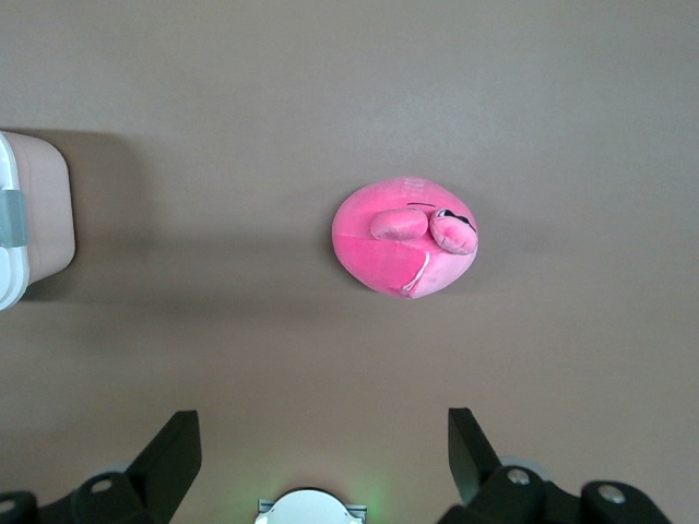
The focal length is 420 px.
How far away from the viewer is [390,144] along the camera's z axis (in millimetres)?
591

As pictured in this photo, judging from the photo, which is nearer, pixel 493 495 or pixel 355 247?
pixel 493 495

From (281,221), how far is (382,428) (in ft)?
1.22

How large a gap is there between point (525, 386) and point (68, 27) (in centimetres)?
84.2

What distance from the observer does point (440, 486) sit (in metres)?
0.71

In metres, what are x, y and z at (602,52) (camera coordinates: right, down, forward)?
(0.334, -0.282, 0.559)

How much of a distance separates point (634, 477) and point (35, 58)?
43.79 inches

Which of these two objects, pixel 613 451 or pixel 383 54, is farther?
pixel 613 451

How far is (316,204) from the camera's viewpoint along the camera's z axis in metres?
0.61

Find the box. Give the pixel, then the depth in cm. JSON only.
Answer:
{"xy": [28, 217], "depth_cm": 49.5}

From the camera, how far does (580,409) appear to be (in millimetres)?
671

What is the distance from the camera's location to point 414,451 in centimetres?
69.3

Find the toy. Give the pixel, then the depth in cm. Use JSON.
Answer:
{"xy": [406, 240], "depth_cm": 46.0}

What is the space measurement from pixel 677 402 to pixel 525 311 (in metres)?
0.29

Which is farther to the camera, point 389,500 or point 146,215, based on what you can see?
point 389,500

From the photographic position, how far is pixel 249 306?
2.120 feet

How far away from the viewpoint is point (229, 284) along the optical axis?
2.099 ft

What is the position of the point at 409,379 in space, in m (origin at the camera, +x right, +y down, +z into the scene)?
(0.090, 0.182, 0.666)

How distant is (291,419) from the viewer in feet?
2.25
